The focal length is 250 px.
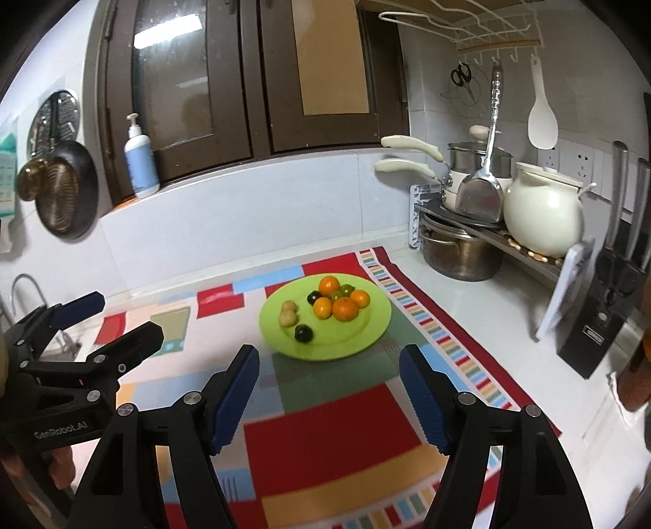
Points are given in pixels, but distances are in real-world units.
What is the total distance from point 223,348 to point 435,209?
1.611 feet

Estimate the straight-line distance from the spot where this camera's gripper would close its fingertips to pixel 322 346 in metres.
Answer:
0.235

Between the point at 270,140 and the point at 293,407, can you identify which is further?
the point at 270,140

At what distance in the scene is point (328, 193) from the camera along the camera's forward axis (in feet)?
1.686

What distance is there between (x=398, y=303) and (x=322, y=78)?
0.526 metres

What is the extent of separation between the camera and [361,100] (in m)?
0.495

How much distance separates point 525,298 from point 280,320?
486 mm

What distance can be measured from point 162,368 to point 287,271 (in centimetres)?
32.6

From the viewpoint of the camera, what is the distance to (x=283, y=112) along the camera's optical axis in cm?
45.3

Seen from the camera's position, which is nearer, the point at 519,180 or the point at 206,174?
the point at 519,180

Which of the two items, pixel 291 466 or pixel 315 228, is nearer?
pixel 291 466

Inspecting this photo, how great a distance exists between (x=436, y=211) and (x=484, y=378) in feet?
1.120

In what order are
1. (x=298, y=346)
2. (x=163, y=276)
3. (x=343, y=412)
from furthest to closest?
1. (x=163, y=276)
2. (x=298, y=346)
3. (x=343, y=412)

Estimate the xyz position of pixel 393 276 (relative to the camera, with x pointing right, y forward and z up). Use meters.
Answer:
(0.134, 0.514, 0.006)

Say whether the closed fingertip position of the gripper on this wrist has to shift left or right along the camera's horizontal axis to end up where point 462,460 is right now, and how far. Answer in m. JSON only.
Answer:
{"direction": "right", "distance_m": 0.035}

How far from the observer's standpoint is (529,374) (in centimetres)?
25.8

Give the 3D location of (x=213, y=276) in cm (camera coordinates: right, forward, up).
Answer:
(-25.1, 50.4, 0.6)

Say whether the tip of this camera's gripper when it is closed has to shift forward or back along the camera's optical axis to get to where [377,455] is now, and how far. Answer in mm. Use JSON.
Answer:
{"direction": "forward", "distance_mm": 88}

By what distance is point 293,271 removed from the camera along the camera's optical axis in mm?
540

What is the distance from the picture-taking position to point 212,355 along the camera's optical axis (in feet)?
1.200

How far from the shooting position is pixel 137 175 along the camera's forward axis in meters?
0.361

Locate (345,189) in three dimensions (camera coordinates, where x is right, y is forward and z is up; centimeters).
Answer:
(3.4, 51.9, 19.5)

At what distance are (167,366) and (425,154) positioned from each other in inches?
28.05

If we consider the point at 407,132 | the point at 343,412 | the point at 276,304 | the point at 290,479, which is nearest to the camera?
the point at 290,479

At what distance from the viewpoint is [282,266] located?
1.779ft

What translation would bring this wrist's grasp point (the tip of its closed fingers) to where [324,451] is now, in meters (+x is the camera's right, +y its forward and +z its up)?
(-0.006, 0.098, -0.151)

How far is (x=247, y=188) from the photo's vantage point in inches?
17.90
